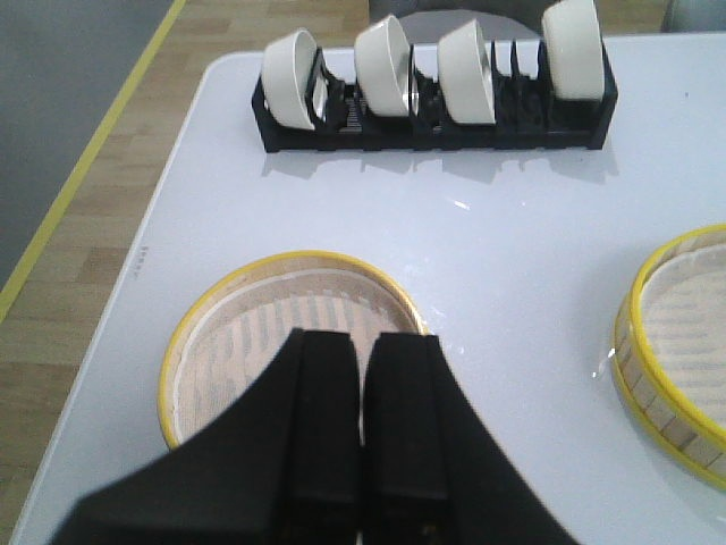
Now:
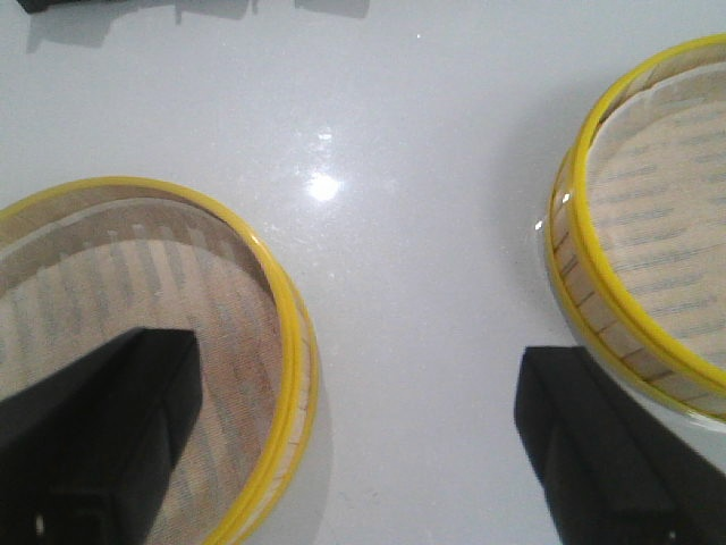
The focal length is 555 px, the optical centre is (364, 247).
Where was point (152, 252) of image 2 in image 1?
[334, 305]
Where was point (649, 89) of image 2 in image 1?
[693, 252]
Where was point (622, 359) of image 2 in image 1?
[661, 431]
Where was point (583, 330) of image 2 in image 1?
[635, 411]
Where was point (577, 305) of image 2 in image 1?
[630, 390]
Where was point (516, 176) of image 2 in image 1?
[592, 300]
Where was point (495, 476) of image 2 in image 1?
[558, 504]
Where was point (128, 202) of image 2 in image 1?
[327, 271]
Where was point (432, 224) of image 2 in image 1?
[527, 323]
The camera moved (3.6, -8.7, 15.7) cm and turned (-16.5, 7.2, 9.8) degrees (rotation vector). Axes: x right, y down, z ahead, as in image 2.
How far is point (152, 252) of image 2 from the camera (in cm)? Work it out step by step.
In image 1: (334, 305)
Lens distortion: small
Corrected for the turn = (334, 305) rotated by (16.5, -7.2, -9.8) degrees = (259, 155)
Parallax in x = 259 - 152 = 107 px
Pixels from centre = 259 - 364 = -105 px
Depth = (focal length · move right - pixels from centre · move ahead) / parallax = (555 · 3.6 - (-105) · 15.7) / 107 = (1998 - (-1648.5)) / 107 = 3646.5 / 107 = 34.1 cm
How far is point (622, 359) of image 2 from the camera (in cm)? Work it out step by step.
In image 1: (661, 431)
Lens distortion: small
Corrected for the turn = (661, 431) rotated by (16.5, -7.2, -9.8) degrees = (578, 218)
Parallax in y = 218 - 359 = -141 px
Pixels from centre = 218 - 247 = -29 px
Depth = (focal length · move down - pixels from centre · move ahead) / parallax = (555 · (-8.7) - (-29) · 15.7) / (-141) = (-4828.5 - (-455.3)) / (-141) = -4373.2 / (-141) = 31.0 cm
